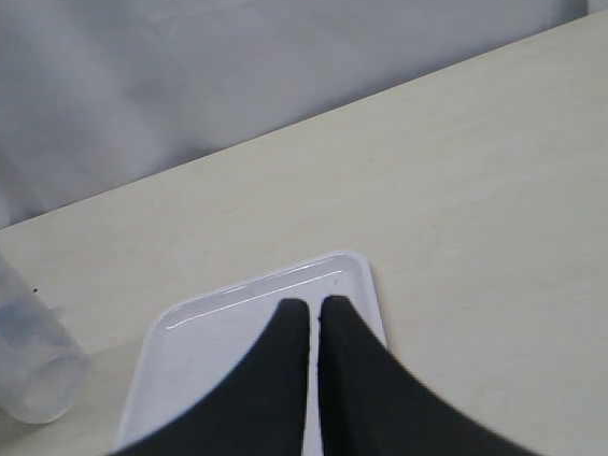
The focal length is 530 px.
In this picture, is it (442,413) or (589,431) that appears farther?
(589,431)

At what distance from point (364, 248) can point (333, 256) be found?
28 millimetres

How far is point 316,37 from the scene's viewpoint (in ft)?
2.151

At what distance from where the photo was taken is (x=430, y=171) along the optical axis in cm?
50.3

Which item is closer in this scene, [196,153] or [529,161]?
[529,161]

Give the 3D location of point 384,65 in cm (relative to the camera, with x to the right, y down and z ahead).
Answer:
(10.4, -21.0, 68.1)

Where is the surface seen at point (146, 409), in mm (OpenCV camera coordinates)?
(-115, 132, 394)

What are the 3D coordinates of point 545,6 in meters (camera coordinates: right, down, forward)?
(0.295, -0.271, 0.651)

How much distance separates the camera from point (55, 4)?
24.41 inches

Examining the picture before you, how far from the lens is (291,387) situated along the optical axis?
79 mm

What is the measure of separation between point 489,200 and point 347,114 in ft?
0.930

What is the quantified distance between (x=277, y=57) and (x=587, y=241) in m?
0.438

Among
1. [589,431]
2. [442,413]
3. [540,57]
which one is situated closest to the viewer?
[442,413]

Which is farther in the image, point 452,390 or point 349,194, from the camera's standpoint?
point 349,194

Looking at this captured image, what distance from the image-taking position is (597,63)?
55.2 centimetres

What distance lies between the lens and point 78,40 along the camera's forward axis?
645 mm

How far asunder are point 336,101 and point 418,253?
1.137 ft

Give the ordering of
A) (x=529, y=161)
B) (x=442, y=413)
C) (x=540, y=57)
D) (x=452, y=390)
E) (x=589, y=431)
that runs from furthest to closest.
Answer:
(x=540, y=57) → (x=529, y=161) → (x=452, y=390) → (x=589, y=431) → (x=442, y=413)

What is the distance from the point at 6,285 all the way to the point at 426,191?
34.6 cm

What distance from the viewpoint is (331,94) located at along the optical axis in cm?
69.9

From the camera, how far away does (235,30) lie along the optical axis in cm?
64.5

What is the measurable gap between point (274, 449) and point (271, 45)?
0.651 metres

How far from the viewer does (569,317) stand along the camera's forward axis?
1.068ft
